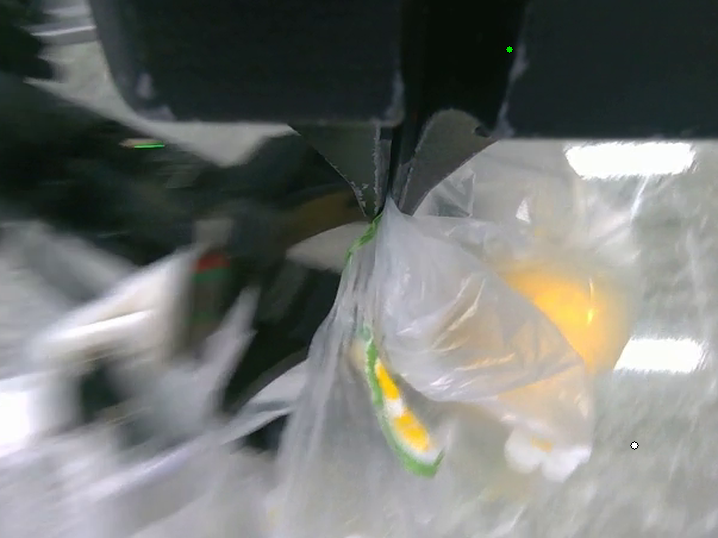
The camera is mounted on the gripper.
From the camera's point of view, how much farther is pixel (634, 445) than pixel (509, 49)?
Just about 0.238 m.
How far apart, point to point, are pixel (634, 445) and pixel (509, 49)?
Best guess: 0.309 m.
